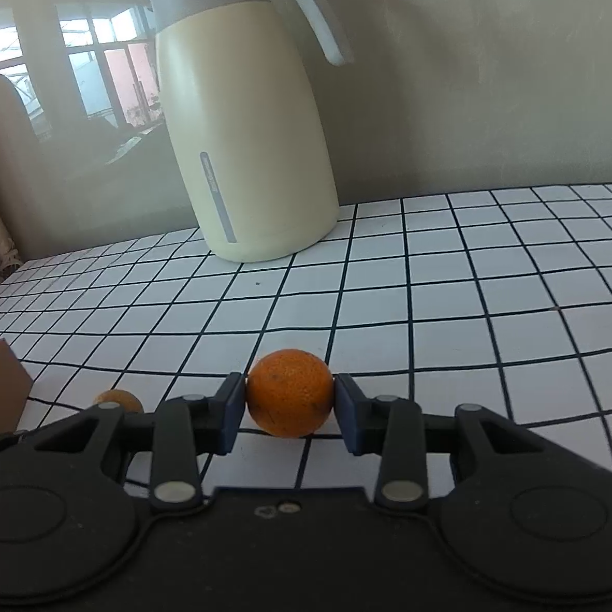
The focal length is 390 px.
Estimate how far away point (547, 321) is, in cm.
18.6
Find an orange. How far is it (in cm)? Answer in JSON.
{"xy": [289, 395], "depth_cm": 13.0}
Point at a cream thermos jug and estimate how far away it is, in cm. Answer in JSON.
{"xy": [237, 99], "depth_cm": 26.0}
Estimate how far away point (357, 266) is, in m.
0.29
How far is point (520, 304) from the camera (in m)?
0.20
